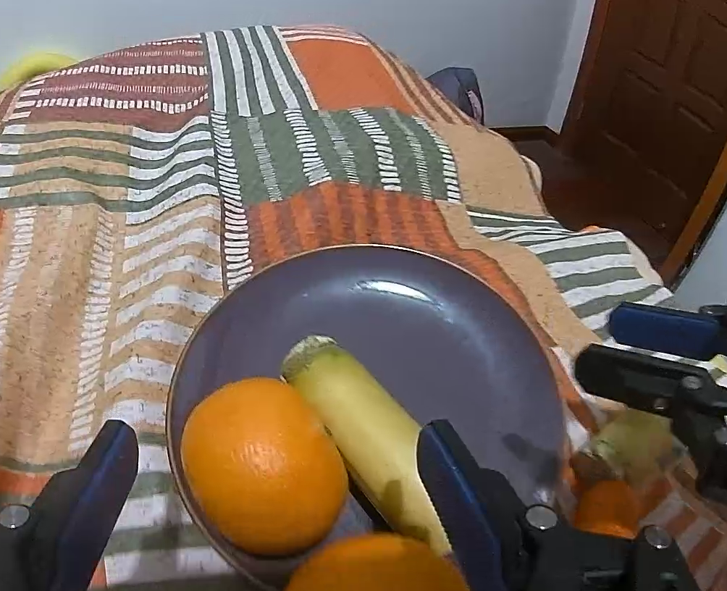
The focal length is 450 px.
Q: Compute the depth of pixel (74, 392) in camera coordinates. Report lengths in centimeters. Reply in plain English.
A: I'd estimate 19.7 cm.
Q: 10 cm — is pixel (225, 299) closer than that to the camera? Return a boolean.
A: False
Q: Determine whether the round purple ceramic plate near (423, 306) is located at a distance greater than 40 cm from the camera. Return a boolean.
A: False
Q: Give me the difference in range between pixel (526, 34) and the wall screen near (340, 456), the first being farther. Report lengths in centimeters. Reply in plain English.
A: I'd need a view that shows the wall screen, and this one doesn't.
